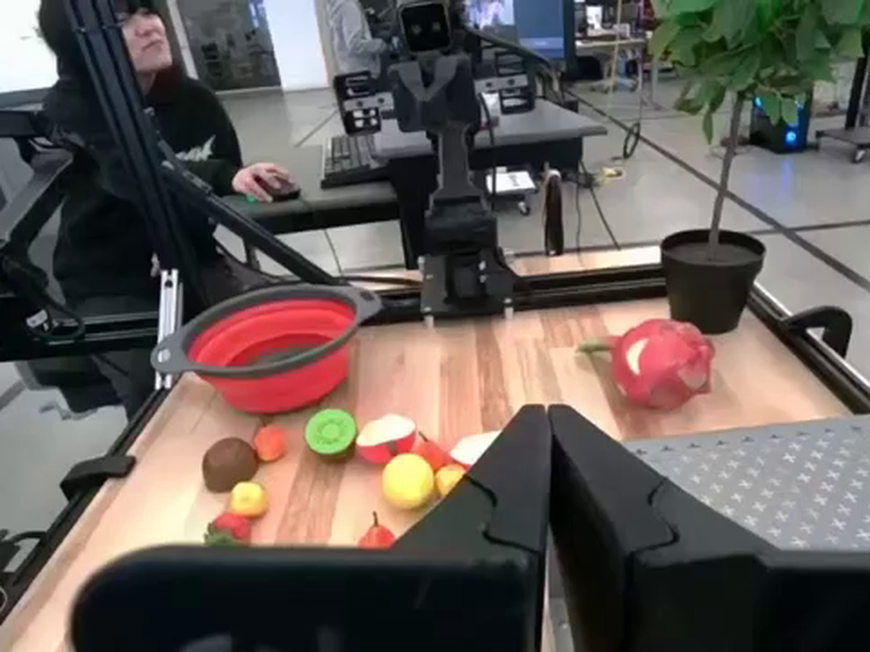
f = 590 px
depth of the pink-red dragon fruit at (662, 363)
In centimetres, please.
It's roughly 53 centimetres from the lens.
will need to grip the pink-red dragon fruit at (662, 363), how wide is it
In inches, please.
4 inches, roughly.
